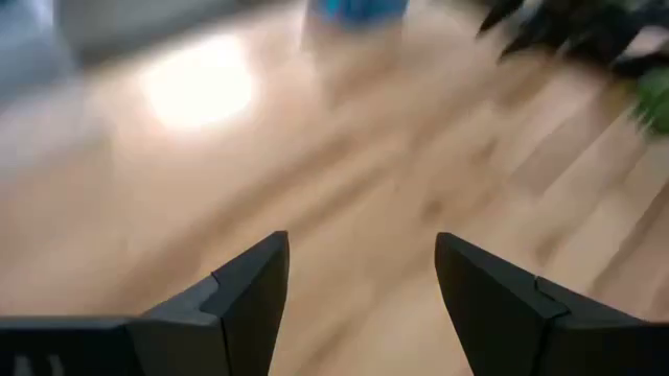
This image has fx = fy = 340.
more distant: the spot at pixel (349, 260) or the spot at pixel (109, 65) ... spot at pixel (109, 65)
nearer item, the spot at pixel (534, 287) vs the spot at pixel (141, 57) ... spot at pixel (534, 287)
extra depth of the spot at pixel (436, 39) over the spot at pixel (248, 316) (mm) ... 459
